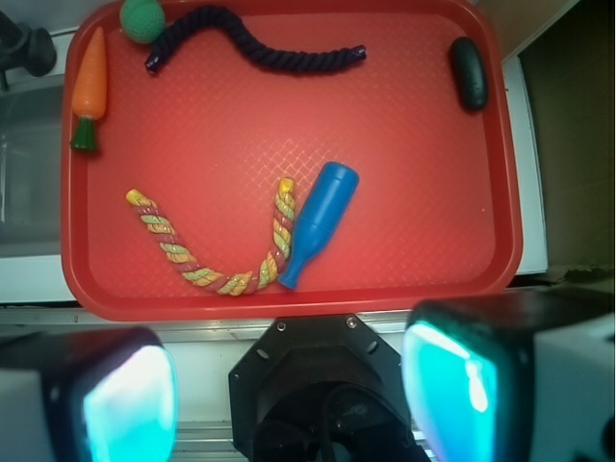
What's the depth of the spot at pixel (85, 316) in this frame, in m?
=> Approx. 0.277 m.
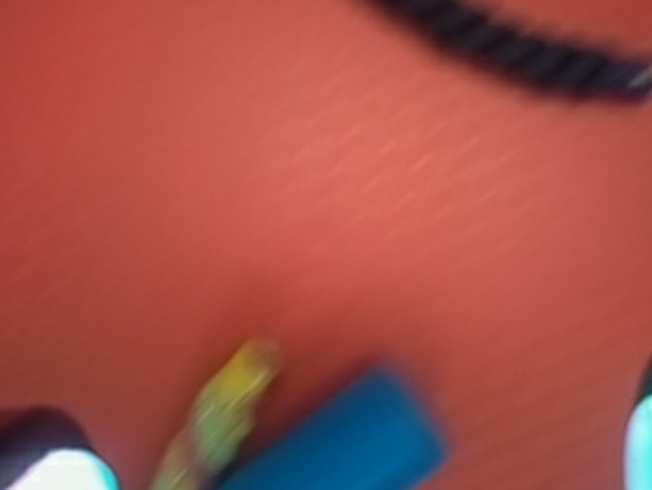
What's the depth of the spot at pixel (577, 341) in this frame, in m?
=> Approx. 0.212 m.
